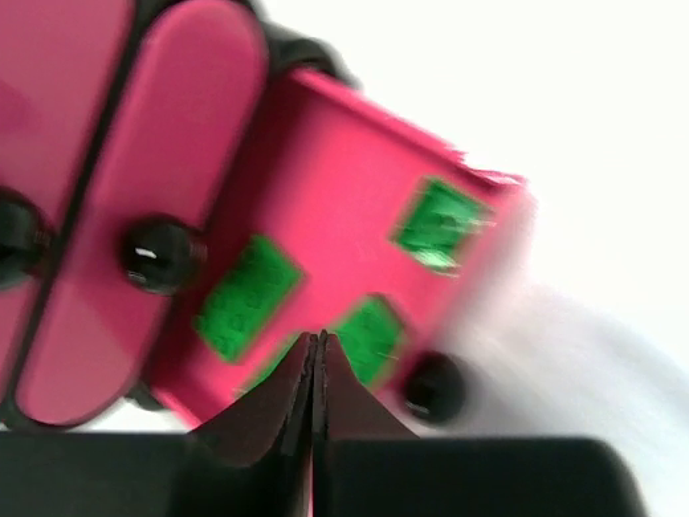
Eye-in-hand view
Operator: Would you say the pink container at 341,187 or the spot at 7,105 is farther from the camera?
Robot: I think the pink container at 341,187.
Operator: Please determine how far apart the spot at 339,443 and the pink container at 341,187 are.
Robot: I'd say 0.222 metres.
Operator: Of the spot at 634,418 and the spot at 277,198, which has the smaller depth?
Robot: The nearer one is the spot at 634,418.
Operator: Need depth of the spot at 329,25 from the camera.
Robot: Roughly 0.271 metres.
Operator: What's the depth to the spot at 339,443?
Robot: That's 0.033 metres.
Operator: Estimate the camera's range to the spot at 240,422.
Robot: Somewhere near 0.083 metres.
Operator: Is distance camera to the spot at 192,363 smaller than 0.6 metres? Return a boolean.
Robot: True
